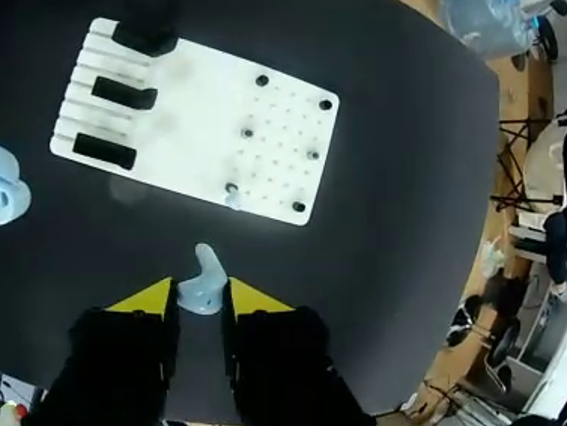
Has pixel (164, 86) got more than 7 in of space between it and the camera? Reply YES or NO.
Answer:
YES.
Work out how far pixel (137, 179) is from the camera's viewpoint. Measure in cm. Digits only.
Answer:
30.1
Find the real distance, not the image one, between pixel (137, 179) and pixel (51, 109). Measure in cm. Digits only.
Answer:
12.4
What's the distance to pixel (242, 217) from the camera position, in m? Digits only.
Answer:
0.350
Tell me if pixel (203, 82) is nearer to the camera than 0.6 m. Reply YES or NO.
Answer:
YES.
